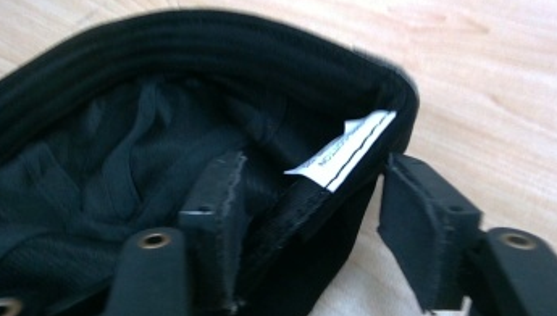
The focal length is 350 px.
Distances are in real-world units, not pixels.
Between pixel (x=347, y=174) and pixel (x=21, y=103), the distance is 18.0 cm.
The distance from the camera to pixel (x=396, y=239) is 9.1 cm.
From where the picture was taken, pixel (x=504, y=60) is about 18.5 cm away.
